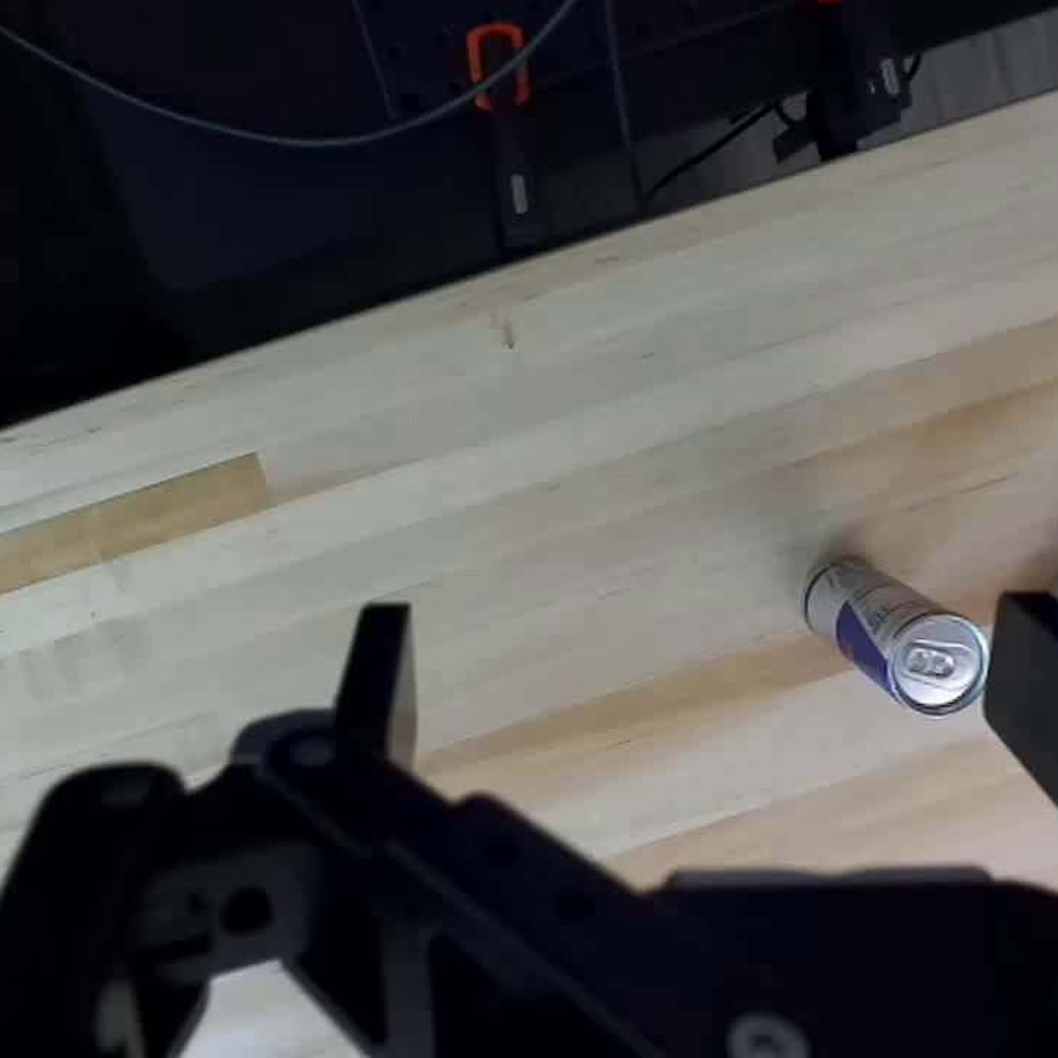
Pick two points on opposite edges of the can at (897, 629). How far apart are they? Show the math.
Physical span: about 5.1 cm
Opposite edges: (870, 678), (919, 592)
Span in pixels = sqrt((919 - 870)^2 + (678 - 592)^2) = 99 px
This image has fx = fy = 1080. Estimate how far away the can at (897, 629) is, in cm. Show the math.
Depth = focal length * physical span / span in pixels = 1080 * 5.1 / 99 = 55.6 cm
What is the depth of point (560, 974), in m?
0.079
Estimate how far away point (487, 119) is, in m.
0.695
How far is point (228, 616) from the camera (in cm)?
64.4
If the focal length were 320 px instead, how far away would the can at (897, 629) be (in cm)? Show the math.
Depth = focal length * physical span / span in pixels = 320 * 5.1 / 99 = 16.5 cm
